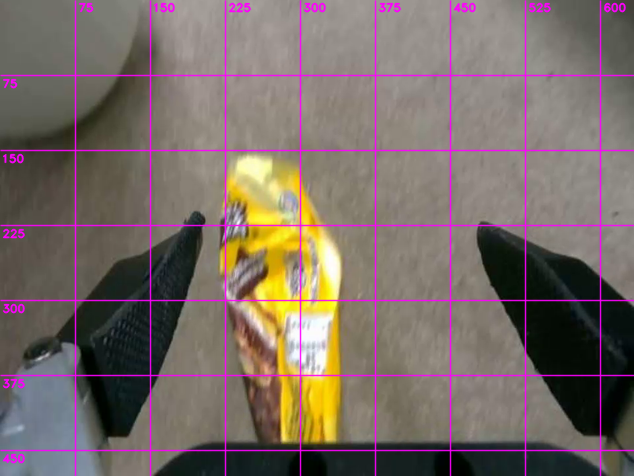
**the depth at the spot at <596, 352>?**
6.9 centimeters

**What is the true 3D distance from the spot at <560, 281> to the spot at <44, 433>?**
11.5 centimeters

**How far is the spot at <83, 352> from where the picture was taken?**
6.5 centimeters

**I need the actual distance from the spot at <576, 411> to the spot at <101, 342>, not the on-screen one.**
10.9 centimeters

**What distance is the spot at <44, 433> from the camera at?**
5.6 centimeters

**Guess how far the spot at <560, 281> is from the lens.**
8.2 centimeters

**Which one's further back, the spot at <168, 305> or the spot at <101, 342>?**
The spot at <168, 305>

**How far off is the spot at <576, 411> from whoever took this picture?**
7.6 centimeters

